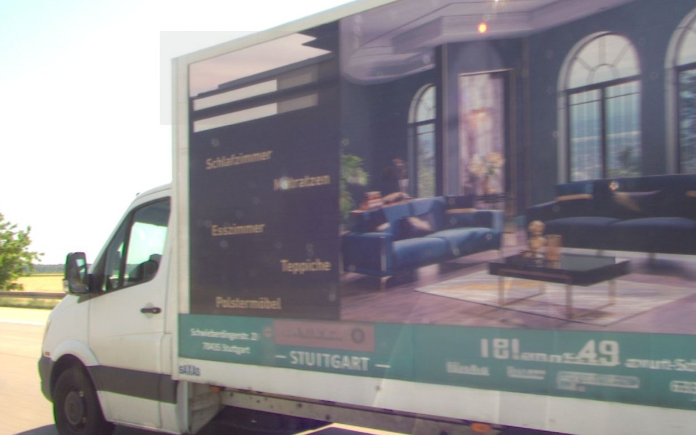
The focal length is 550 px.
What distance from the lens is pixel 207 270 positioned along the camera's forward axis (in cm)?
424

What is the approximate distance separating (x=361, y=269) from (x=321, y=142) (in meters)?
0.76

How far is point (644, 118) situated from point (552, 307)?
87 centimetres

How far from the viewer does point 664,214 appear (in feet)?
7.12

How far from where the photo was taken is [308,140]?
3.37 metres

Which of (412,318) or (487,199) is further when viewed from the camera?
(412,318)

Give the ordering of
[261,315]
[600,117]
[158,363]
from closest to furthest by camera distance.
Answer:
1. [600,117]
2. [261,315]
3. [158,363]

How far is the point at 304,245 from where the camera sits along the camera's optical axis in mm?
3334

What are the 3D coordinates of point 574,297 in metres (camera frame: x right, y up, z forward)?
(1.01, -0.34, 2.36)

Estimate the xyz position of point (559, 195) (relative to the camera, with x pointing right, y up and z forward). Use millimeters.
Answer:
(958, 97, 2439)

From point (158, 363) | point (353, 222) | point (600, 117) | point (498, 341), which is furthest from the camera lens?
point (158, 363)

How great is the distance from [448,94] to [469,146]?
0.30m

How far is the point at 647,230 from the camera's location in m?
2.21

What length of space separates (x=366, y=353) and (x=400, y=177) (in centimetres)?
94

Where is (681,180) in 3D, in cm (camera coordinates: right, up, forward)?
(135, 15, 214)

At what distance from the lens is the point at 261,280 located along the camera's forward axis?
12.3 feet

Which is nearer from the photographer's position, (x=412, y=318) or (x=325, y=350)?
(x=412, y=318)

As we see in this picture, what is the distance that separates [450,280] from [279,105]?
5.12ft

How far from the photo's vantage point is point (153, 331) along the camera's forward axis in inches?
174

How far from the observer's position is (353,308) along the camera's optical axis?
121 inches

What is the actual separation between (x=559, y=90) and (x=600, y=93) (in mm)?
181

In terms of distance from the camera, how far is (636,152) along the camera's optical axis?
227 centimetres

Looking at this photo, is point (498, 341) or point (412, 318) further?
point (412, 318)
